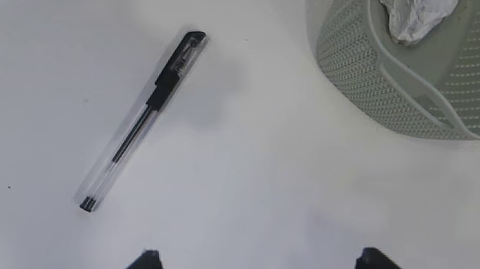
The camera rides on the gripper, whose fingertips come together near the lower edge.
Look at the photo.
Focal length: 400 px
The off-center distance of the paper at (417,14) from the gripper centerline is 140 mm right.
Looking down the gripper's axis, the fingertips are behind the basket at (409,86) by 161 mm.
Counting only the direction the gripper points, the paper at (417,14) is ahead of the jaw tips by 267 mm.
Aligning the claw with the basket at (409,86) in the end effector's frame takes 101 mm right and 18 mm up.
The lateral offset of the pen at (143,120) from the gripper fingertips is 78 mm left.
The forward offset of the pen at (143,120) from the gripper's fingertips along the gripper's axis is 176 mm.
